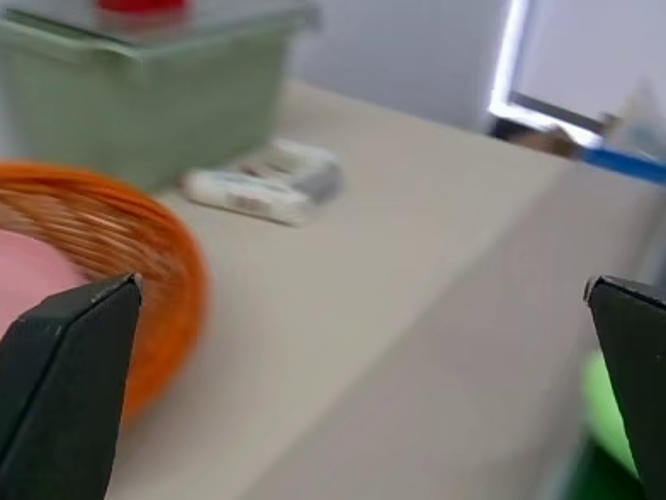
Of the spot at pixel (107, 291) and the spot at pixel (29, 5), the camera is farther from the spot at pixel (29, 5).
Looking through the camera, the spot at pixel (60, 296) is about 8.7cm away.
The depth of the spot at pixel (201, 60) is 51.9cm.
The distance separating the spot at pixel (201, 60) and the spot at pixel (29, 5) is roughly 14.4cm.
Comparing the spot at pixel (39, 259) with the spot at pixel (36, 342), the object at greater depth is the spot at pixel (39, 259).
